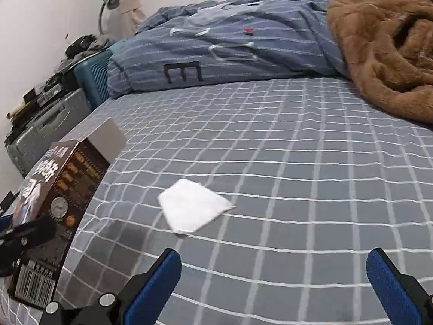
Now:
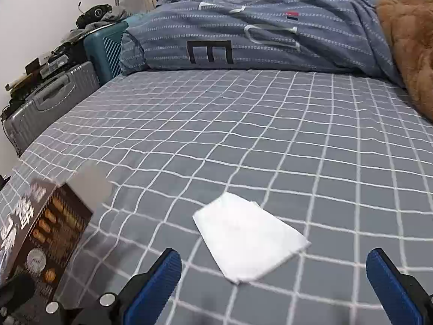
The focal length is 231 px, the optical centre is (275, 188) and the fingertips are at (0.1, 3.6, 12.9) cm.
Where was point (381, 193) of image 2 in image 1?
[302, 169]
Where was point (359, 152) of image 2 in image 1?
[293, 140]
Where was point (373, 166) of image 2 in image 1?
[302, 150]
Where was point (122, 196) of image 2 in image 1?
[112, 191]
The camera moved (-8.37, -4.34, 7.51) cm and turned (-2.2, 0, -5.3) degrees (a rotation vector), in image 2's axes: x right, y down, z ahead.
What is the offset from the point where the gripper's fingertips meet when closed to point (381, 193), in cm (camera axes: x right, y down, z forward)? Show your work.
Match in image 1: (302, 169)
Lens distortion: too large to triangulate
Depth: about 25.6 cm
Right of the camera: about 12.6 cm
Down from the camera: about 0.7 cm
From the fingertips = (right, down, depth) - fingertips = (12.6, 0.7, 25.6) - (0.1, 3.6, 12.9) = (12.5, -2.9, 12.7) cm
Between the fingers? no
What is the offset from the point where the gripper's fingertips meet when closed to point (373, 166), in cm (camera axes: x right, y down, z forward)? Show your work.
Match in image 1: (302, 150)
Lens distortion: too large to triangulate
Depth: about 29.4 cm
Right of the camera: about 13.2 cm
Down from the camera: about -2.9 cm
From the fingertips = (right, down, depth) - fingertips = (13.2, -2.9, 29.4) - (0.1, 3.6, 12.9) = (13.1, -6.5, 16.5) cm
Between the fingers? no
